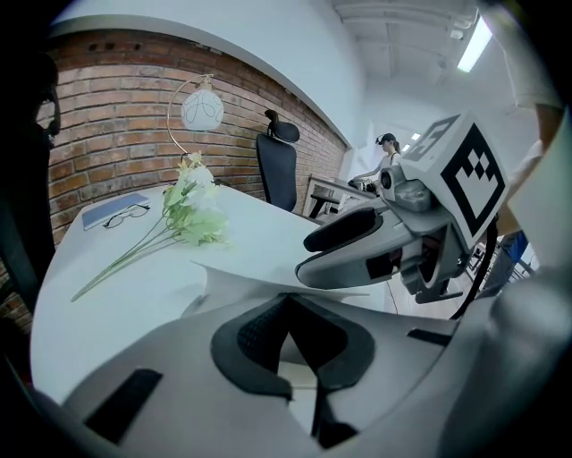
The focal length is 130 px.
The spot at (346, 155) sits 230.8 cm from the camera.
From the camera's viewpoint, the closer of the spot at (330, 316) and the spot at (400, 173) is the spot at (330, 316).
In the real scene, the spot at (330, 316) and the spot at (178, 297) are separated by 16.3 cm, point to point.
